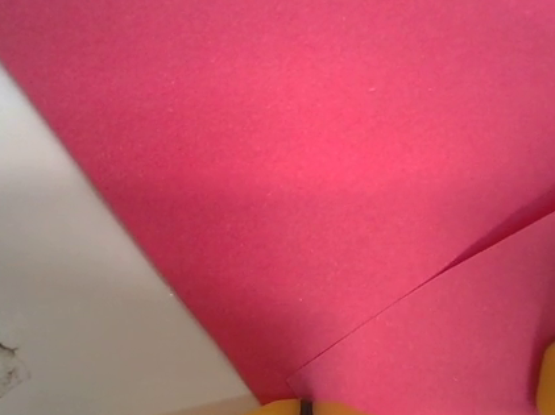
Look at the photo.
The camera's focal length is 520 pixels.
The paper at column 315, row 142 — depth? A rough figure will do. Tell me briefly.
Roughly 0.10 m.

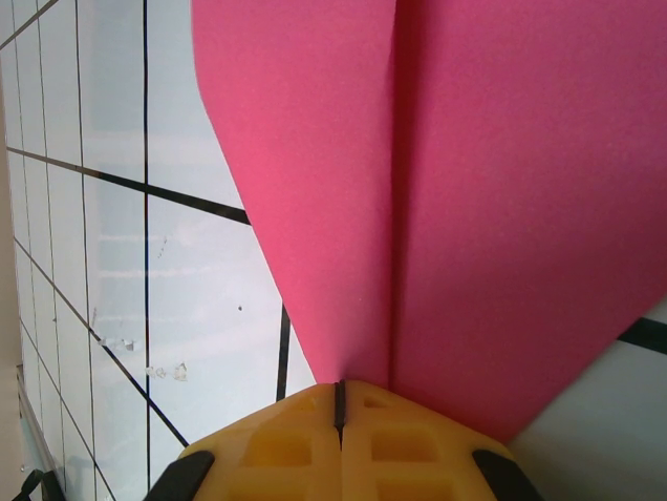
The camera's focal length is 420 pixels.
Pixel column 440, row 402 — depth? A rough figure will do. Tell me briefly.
Roughly 0.08 m.

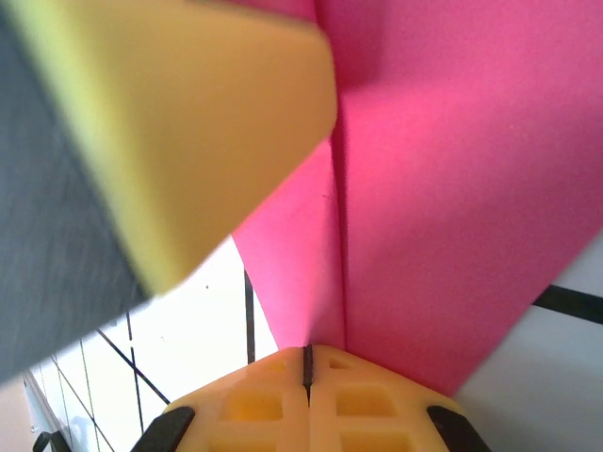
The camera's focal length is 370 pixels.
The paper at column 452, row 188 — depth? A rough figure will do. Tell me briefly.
Roughly 0.06 m.

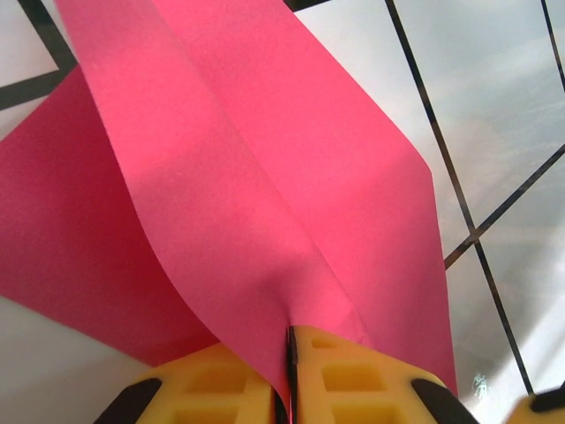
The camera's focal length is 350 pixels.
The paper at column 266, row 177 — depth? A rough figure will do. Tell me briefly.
Roughly 0.09 m.

